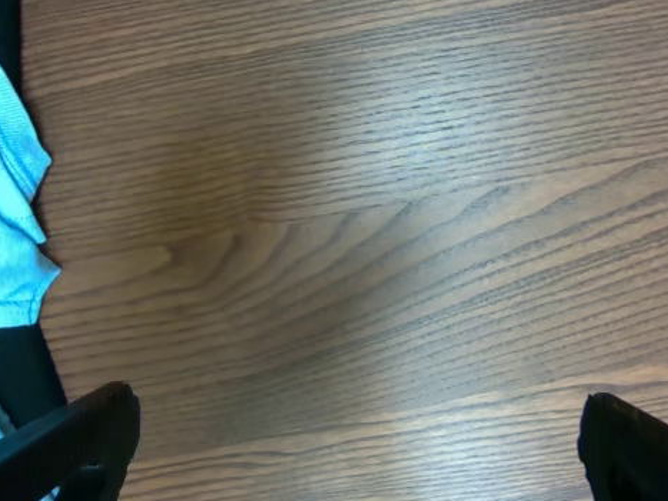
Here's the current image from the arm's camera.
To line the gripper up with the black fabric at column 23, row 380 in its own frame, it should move 7 inches left and 4 inches down.
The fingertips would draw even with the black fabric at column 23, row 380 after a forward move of 5 inches.
